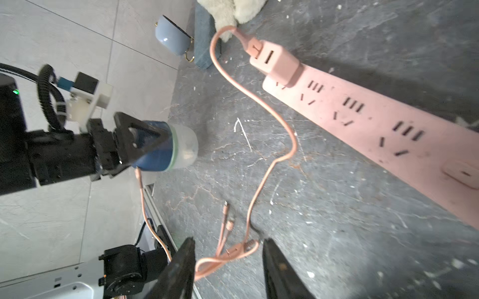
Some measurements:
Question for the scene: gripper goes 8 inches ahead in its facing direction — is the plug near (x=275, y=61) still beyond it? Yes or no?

no

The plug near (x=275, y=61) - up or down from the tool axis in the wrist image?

up

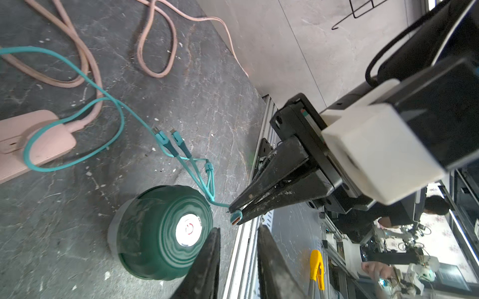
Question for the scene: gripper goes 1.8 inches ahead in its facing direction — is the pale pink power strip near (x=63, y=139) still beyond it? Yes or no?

yes

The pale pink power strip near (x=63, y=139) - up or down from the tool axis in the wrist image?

up

